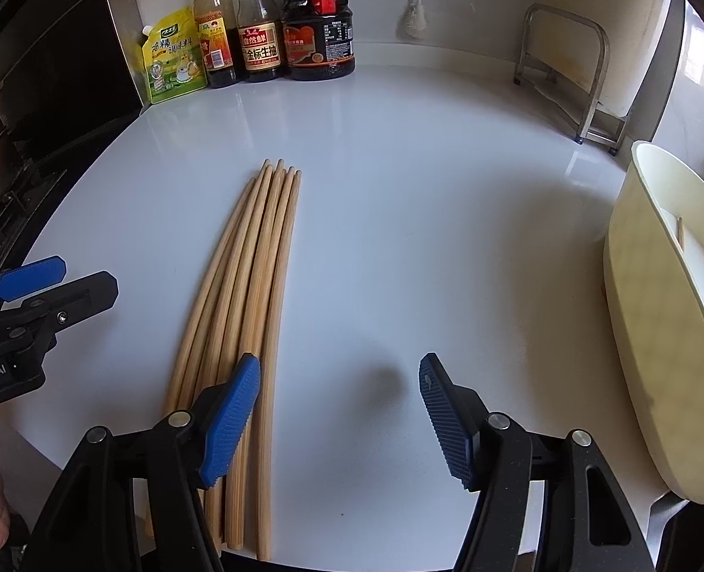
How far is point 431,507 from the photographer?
9.7 centimetres

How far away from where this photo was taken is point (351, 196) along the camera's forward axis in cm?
19.9

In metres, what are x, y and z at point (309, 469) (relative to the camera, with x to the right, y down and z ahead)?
(-0.017, 0.076, 0.108)

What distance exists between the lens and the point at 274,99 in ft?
1.042

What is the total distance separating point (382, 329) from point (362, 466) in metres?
0.065

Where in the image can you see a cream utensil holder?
(653,329)

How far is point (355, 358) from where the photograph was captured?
0.447 ft

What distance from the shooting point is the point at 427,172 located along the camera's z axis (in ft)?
0.701

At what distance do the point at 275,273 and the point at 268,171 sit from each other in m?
0.089

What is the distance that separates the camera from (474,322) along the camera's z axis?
0.472 feet

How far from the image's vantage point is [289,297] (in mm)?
156

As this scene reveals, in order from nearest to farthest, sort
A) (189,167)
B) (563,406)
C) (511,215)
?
(563,406) → (511,215) → (189,167)

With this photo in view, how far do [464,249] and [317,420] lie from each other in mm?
124

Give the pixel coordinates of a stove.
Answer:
(20, 207)

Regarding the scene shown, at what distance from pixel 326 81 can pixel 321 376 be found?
38.9 centimetres

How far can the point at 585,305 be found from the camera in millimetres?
146

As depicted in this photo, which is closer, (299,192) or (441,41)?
(299,192)

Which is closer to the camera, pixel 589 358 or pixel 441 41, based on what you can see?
pixel 589 358

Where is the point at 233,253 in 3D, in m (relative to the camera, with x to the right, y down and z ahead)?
(-0.066, -0.018, 0.159)
